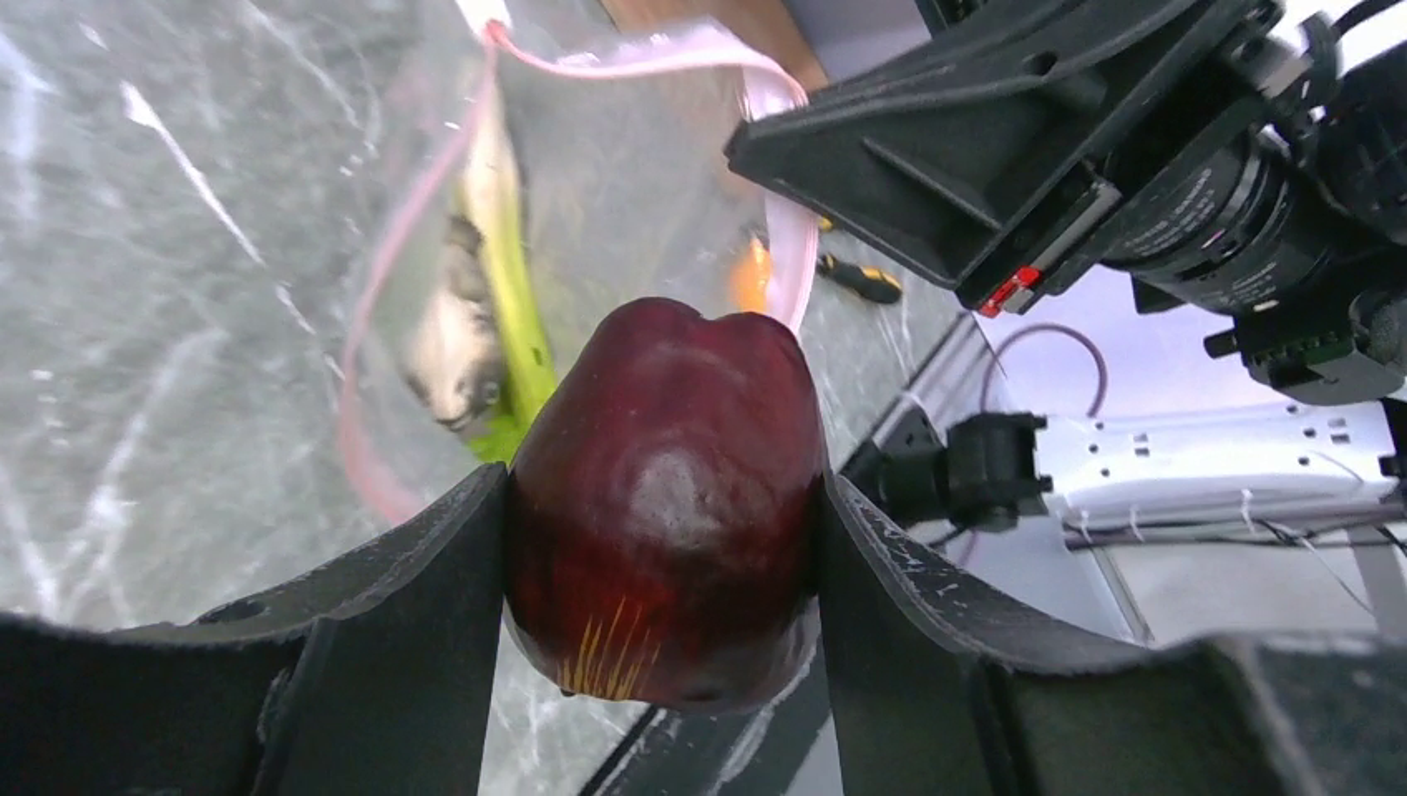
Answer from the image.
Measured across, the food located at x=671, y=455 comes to 2.2 inches.
